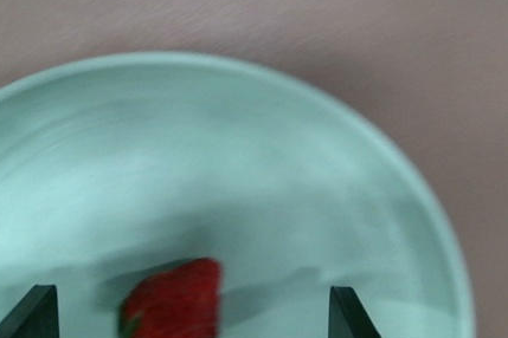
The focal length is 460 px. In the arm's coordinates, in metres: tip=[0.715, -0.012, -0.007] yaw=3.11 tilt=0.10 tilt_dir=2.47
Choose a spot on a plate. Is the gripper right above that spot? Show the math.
Plate: pixel (103, 170)
Where the gripper would land: (195, 296)
Offset right in the picture ~ -0.028 m
Offset up in the picture ~ 0.049 m
Picture right, in the arm's axes = (cos(yaw), sin(yaw)) = (cos(3.11), sin(3.11)) = (-1.000, 0.032)
Picture up, in the arm's axes = (-sin(yaw), cos(yaw)) = (-0.032, -1.000)
Move = offset right * picture right + offset up * picture up = -0.028 * (-1.000, 0.032) + 0.049 * (-0.032, -1.000) = (0.026, -0.050) m
Goal = tip + move = (0.715, -0.012) + (0.026, -0.050) = (0.741, -0.062) m
Distance to move = sqrt(0.026**2 + (-0.050)**2) = 0.056 m
Lined up (within 0.02 m)? 0.056 >= 0.02, so no
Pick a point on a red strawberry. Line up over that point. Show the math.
Red strawberry: pixel (171, 312)
Where the gripper would land: (195, 296)
Offset right in the picture ~ -0.007 m
Offset up in the picture ~ 0.006 m (measured parallel to the ground, though from here the point appears below the landing spot)
Picture right, in the arm's axes = (cos(yaw), sin(yaw)) = (cos(3.11), sin(3.11)) = (-1.000, 0.032)
Picture up, in the arm's axes = (-sin(yaw), cos(yaw)) = (-0.032, -1.000)
Move = offset right * picture right + offset up * picture up = -0.007 * (-1.000, 0.032) + 0.006 * (-0.032, -1.000) = (0.007, -0.006) m
Goal = tip + move = (0.715, -0.012) + (0.007, -0.006) = (0.722, -0.018) m
Distance to move = sqrt(0.007**2 + (-0.006)**2) = 0.009 m
Lined up to begin with (within 0.02 m)? 0.009 < 0.02, so yes
